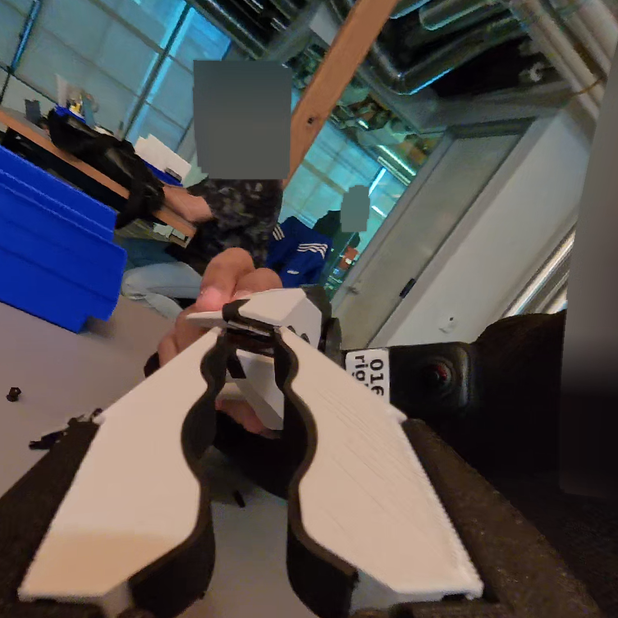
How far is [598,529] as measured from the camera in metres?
0.27

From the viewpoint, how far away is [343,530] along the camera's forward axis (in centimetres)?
6.9

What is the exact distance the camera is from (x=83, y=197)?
22.16 inches

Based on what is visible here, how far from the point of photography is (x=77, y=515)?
0.07 metres

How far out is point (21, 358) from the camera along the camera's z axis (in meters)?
0.33

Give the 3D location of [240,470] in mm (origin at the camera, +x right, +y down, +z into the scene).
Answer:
(-64, 148, 384)

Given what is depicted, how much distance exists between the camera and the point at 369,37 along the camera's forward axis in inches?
115.53

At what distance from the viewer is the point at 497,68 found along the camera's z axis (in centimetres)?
382.5

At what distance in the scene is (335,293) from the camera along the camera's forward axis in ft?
14.42

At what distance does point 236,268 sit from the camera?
0.25 metres
